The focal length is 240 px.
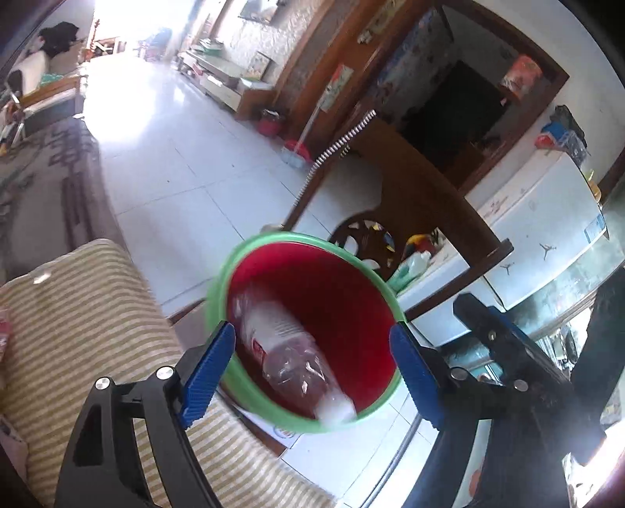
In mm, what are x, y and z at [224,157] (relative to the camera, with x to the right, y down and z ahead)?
(-665, -797, 1596)

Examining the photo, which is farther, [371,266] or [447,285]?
[371,266]

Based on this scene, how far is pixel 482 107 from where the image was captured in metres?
2.145

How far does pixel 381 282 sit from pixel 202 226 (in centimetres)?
111.9

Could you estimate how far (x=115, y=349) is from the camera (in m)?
0.170

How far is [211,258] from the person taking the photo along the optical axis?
110.9 centimetres

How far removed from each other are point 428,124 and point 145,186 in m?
3.512

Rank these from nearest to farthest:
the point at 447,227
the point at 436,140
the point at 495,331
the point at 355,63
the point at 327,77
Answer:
the point at 495,331, the point at 447,227, the point at 355,63, the point at 327,77, the point at 436,140

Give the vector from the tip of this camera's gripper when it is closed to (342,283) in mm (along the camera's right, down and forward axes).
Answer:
(46, -5, 236)

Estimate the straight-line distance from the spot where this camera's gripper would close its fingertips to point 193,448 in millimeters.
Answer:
180

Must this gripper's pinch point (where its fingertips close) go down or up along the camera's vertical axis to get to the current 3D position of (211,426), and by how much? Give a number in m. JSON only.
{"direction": "down", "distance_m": 0.123}

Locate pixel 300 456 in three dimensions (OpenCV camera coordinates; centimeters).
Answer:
(-5.1, 81.9, 78.3)

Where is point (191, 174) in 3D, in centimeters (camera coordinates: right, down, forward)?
(-79.4, -58.5, 135.3)

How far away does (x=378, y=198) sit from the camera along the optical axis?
2.294 m

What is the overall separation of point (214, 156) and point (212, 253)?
888 millimetres

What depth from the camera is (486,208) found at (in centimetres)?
121.5

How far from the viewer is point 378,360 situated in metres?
0.303

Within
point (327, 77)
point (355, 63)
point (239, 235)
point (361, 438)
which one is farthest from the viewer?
point (327, 77)

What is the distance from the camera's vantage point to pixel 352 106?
5.794ft

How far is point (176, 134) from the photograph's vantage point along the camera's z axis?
151.3 cm

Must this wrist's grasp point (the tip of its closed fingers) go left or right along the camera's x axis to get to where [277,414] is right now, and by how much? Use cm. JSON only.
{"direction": "left", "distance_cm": 3.0}

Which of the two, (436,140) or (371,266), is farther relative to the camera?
(436,140)

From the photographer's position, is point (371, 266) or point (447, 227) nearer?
point (447, 227)

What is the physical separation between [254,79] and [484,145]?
293.4cm

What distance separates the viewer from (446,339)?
4.607ft

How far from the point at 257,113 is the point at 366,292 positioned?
245.0 cm

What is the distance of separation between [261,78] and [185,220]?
6.531ft
